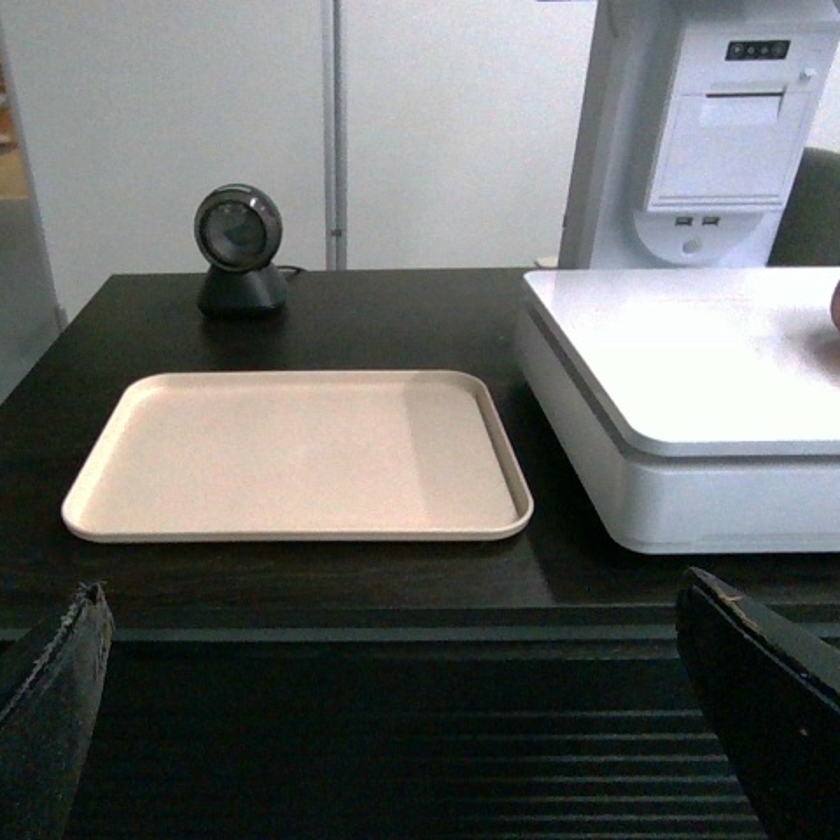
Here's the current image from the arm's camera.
Moving the round black barcode scanner and the black-topped checkout only sideways so that one eclipses the other as seen from the camera, which gets eclipsed, the black-topped checkout or the round black barcode scanner?
the round black barcode scanner
For the slowest grab of the round black barcode scanner, should the gripper parked at the left or right edge of the picture be used?
right
If the round black barcode scanner must leave the photo by the nearest side, which way does it travel, right or left?
left
